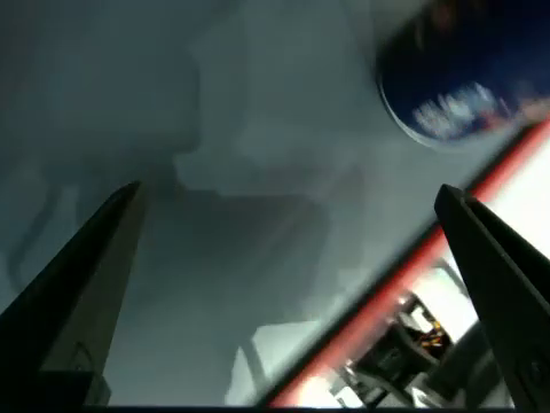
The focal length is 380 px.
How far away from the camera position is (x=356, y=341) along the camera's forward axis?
0.175 meters

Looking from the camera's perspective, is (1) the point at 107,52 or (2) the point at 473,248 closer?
(2) the point at 473,248

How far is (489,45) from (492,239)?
6.8 cm

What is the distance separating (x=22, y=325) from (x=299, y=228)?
11.6cm

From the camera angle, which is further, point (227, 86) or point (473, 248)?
point (227, 86)

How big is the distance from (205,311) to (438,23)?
0.146m

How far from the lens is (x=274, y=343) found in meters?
0.163

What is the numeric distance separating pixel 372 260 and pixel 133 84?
13.3cm

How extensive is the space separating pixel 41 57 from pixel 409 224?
7.03 inches

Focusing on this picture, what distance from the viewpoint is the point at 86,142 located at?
0.517 ft

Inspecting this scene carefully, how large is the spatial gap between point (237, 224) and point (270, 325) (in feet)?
0.152

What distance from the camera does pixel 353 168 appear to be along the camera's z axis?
0.581 feet

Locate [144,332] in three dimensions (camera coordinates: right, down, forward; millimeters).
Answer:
(-54, 52, 154)

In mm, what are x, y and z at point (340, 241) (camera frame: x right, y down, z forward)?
(30, 16, 173)

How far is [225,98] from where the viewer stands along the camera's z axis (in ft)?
0.558

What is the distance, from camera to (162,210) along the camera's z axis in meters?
0.160

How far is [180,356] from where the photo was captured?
0.508 feet

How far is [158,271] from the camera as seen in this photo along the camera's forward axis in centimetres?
15.7

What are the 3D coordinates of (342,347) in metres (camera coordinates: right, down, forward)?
(0.031, 0.064, 0.172)

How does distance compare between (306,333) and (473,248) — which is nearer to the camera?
(473,248)

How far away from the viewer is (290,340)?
16.5 centimetres
